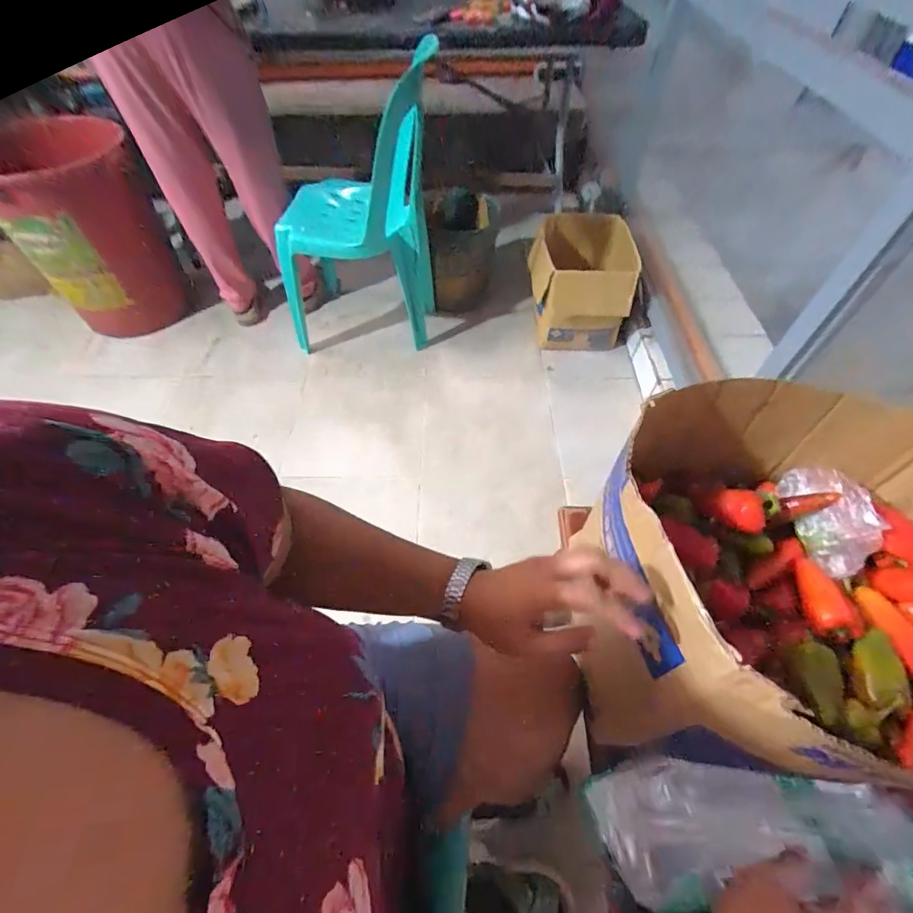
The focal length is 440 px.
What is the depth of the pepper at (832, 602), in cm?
47.1
